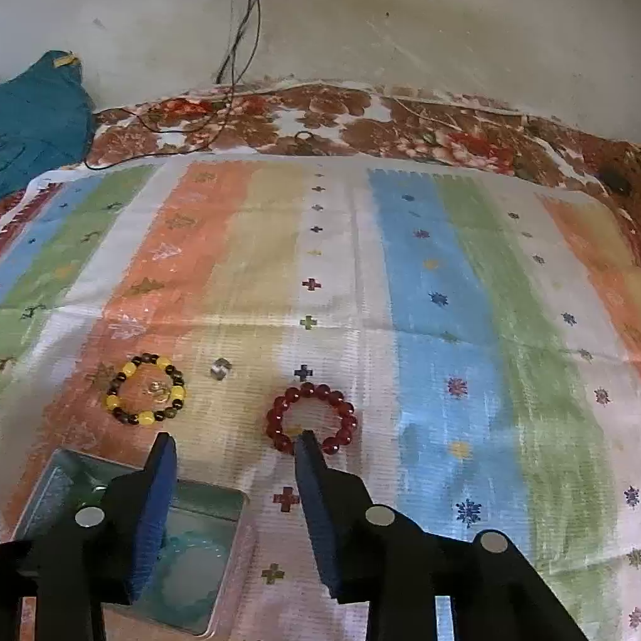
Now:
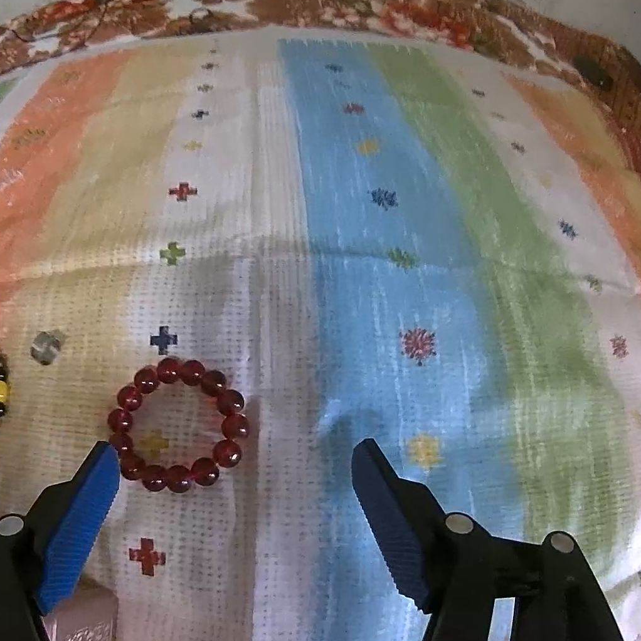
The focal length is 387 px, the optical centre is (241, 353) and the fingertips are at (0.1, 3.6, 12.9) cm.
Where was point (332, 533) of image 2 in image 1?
[405, 485]
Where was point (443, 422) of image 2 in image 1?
[471, 434]
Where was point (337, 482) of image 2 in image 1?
[408, 458]
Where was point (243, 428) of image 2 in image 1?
[354, 423]
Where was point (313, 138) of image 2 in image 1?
[394, 254]
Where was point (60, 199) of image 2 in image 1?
[218, 275]
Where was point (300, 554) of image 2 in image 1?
[386, 497]
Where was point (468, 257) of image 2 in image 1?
[492, 338]
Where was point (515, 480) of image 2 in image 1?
[520, 473]
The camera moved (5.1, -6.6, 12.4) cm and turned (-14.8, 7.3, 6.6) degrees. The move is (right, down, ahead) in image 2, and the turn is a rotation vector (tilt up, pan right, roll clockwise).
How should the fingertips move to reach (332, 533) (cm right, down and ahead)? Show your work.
Match in image 1: (405, 485)
Lens distortion: significant, but it mostly cancels in the depth
With the camera's turn undone = (405, 485) rotated by (14.8, -7.3, -6.6) degrees = (351, 362)
Shift in y = 362 - 533 = -171 px
Pixels from centre = 362 - 353 = 9 px
Depth = (focal length · move down - pixels from centre · move ahead) / shift = (387 · (-6.6) - 9 · 12.4) / (-171) = (-2554.2 - 111.6) / (-171) = -2665.8 / (-171) = 15.6 cm
Right of the camera ≈ 4.1 cm
Down from the camera ≈ 8.1 cm
Offset = (right, down, depth) - fingertips = (4.1, 8.1, 15.6) - (0.1, 3.6, 12.9) = (4.0, 4.5, 2.7) cm
Between the fingers? no
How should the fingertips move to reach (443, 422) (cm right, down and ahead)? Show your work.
Match in image 1: (471, 434)
Lens distortion: significant, but it mostly cancels in the depth
With the camera's turn undone = (471, 434) rotated by (14.8, -7.3, -6.6) degrees = (408, 309)
Shift in y = 309 - 422 = -113 px
Pixels from centre = 309 - 353 = -44 px
Depth = (focal length · move down - pixels from centre · move ahead) / shift = (387 · (-6.6) - (-44) · 12.4) / (-113) = (-2554.2 - (-545.6)) / (-113) = -2008.6 / (-113) = 17.8 cm
Right of the camera ≈ 10.4 cm
Down from the camera ≈ 3.6 cm
Offset = (right, down, depth) - fingertips = (10.4, 3.6, 17.8) - (0.1, 3.6, 12.9) = (10.3, 0.0, 4.9) cm
Between the fingers? no
